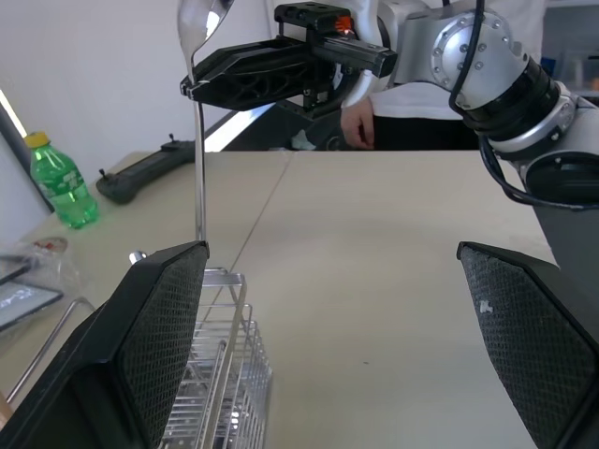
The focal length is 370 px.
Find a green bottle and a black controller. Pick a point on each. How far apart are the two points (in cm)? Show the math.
Green bottle: at (62, 182), depth ≈ 56.6 cm
Black controller: at (150, 172), depth ≈ 69.2 cm
Offset across the image ≈ 9.3 cm
Depth offset = 69.2 − 56.6 = 12.6 cm
Straight-line distance = √(offset across the image² + depth offset²) = √(9.3² + 12.6²) = 15.7 cm
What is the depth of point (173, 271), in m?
0.077
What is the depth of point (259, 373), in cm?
31.1
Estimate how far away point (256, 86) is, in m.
0.213
